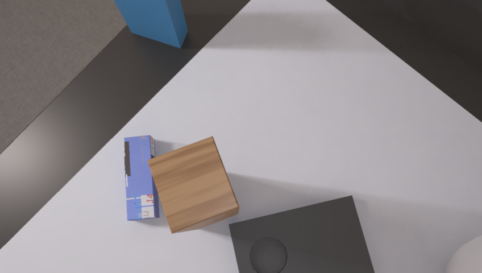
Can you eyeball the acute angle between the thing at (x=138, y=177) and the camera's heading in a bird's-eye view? 9°
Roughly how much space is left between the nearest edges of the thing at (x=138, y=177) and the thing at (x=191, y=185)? 3 cm
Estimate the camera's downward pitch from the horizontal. 77°
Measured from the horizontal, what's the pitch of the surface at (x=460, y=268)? 82°
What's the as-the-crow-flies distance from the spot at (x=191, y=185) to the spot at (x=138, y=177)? 17 cm
